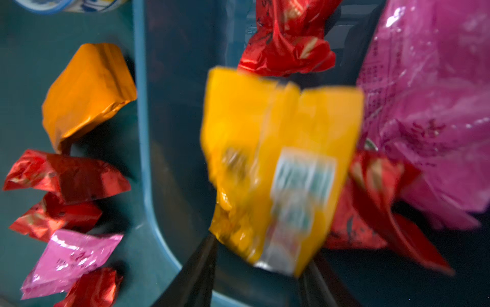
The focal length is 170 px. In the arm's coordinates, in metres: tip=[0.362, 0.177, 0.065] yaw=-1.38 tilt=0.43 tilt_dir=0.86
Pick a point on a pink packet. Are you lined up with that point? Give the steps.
Pink packet: pixel (429, 106)
Where the gripper would land: (265, 206)
Error right in the picture: about 0.076 m
Error up in the picture: about 0.071 m
Picture right, in the arm's axes = (cos(yaw), sin(yaw)) = (cos(-1.38), sin(-1.38)) = (0.190, -0.982)
Picture up, in the arm's axes = (-sin(yaw), cos(yaw)) = (0.982, 0.190)
Move = error right * picture right + error up * picture up = 0.076 * (0.190, -0.982) + 0.071 * (0.982, 0.190) = (0.084, -0.061) m
New position = tip + move = (0.362, 0.177) + (0.084, -0.061) = (0.446, 0.116) m
Distance to move = sqrt(0.084^2 + (-0.061)^2) = 0.104 m
Lined up (within 0.02 m)? 0.104 >= 0.02, so no
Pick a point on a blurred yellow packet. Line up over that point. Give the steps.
Blurred yellow packet: pixel (278, 159)
Where the gripper would land: (265, 206)
Error right in the picture: about 0.018 m
Error up in the picture: about 0.052 m
Picture right, in the arm's axes = (cos(yaw), sin(yaw)) = (cos(-1.38), sin(-1.38)) = (0.190, -0.982)
Picture up, in the arm's axes = (-sin(yaw), cos(yaw)) = (0.982, 0.190)
Move = error right * picture right + error up * picture up = 0.018 * (0.190, -0.982) + 0.052 * (0.982, 0.190) = (0.054, -0.008) m
New position = tip + move = (0.362, 0.177) + (0.054, -0.008) = (0.416, 0.169) m
Distance to move = sqrt(0.054^2 + (-0.008)^2) = 0.055 m
Lined up to begin with (within 0.02 m)? 0.055 >= 0.02, so no
